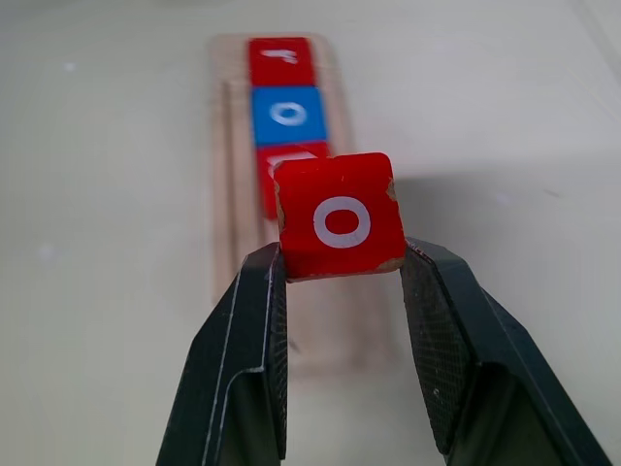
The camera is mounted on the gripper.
**Which one's further back, pixel (482, 338) or pixel (205, 43)?**
Pixel (205, 43).

**Which one's further back, pixel (223, 69) or pixel (196, 239)?**
Pixel (223, 69).

**Which one's further back, pixel (229, 173) or pixel (614, 60)?**
Pixel (614, 60).

**Range to pixel (205, 170)? Measure in millimetres.**
168 millimetres.

